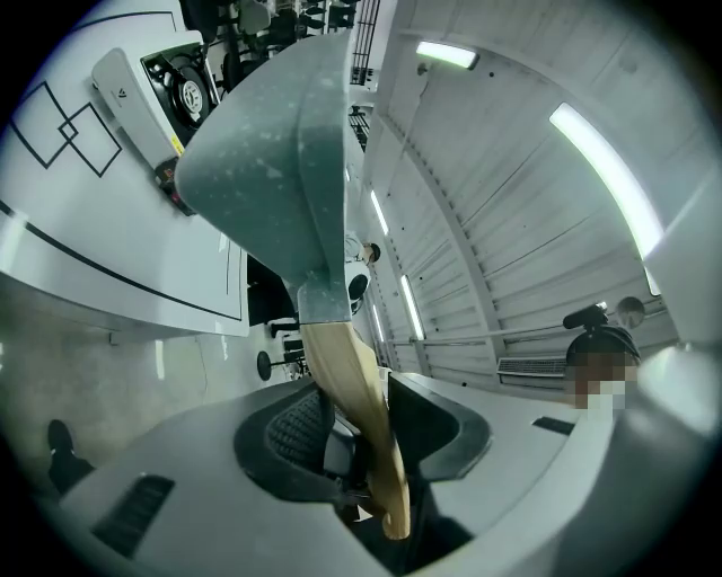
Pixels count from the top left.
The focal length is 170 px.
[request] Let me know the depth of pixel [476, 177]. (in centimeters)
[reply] roughly 152.5 cm
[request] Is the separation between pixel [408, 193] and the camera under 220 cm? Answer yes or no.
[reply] no
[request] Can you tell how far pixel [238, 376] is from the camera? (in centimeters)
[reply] roughly 149.7 cm
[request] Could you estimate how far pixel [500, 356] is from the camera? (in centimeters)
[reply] roughly 152.3 cm
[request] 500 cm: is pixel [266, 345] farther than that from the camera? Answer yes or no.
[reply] no
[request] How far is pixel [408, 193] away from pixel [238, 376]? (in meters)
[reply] roughly 3.903 m
